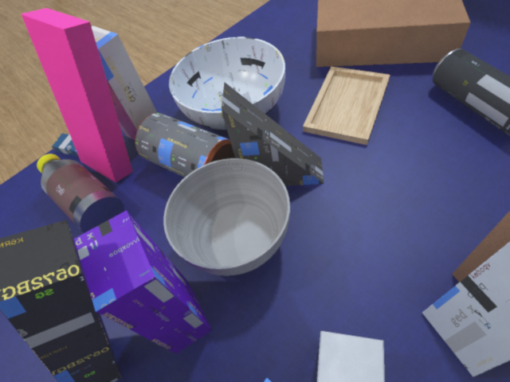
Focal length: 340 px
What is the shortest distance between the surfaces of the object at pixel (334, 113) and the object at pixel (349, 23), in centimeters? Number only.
1.4
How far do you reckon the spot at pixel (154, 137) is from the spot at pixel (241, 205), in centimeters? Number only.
13.9
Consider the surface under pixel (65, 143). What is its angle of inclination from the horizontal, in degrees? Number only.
0
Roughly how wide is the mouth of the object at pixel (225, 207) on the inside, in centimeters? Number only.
12.5
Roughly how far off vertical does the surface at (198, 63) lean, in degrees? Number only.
12
